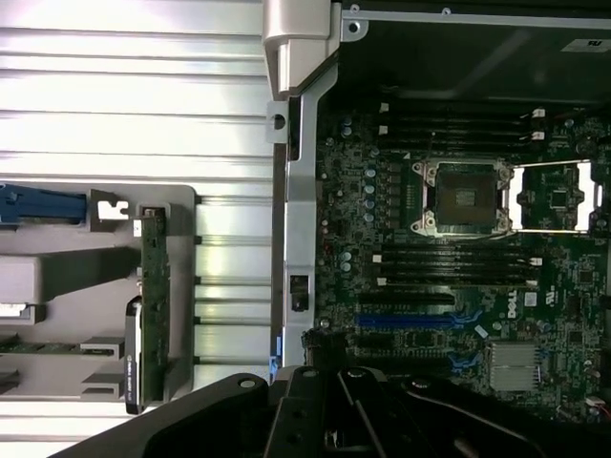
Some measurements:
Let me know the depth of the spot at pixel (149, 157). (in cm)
36.8 centimeters.
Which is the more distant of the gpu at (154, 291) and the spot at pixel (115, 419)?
The spot at pixel (115, 419).
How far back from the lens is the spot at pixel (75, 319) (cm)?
36.2 centimeters.
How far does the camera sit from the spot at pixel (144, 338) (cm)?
29.1 centimeters.
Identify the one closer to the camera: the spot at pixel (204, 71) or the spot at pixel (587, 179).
The spot at pixel (587, 179).
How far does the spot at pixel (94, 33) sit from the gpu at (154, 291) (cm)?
26.3 centimeters.
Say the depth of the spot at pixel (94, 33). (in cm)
36.3 centimeters.
